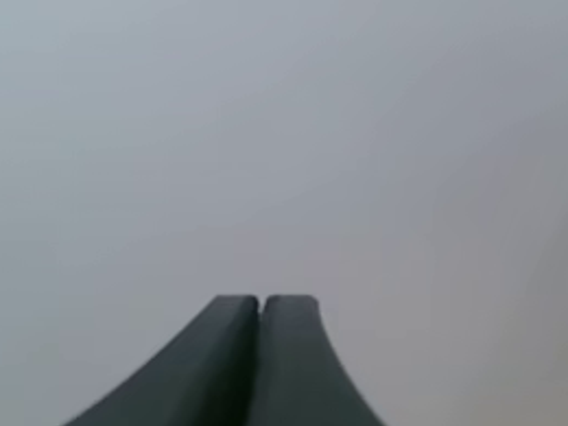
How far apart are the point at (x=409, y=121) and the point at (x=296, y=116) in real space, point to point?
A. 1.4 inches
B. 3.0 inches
B.
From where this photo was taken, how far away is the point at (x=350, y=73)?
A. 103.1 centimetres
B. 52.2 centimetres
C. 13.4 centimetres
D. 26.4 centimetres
B.
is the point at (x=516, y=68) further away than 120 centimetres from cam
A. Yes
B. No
B.
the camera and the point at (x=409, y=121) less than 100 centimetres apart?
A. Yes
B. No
A.
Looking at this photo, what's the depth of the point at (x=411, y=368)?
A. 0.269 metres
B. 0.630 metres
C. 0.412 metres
B.
